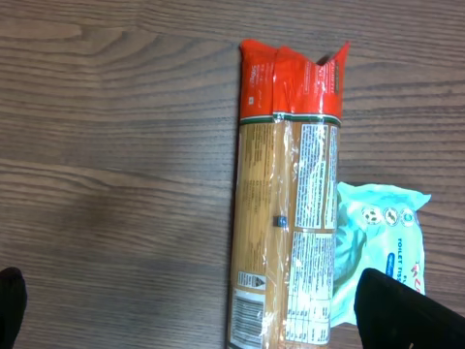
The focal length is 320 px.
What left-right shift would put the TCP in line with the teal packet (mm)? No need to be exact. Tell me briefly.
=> Just about 150 mm right.
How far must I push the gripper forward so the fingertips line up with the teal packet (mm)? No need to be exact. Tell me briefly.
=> 126 mm along the approach axis.
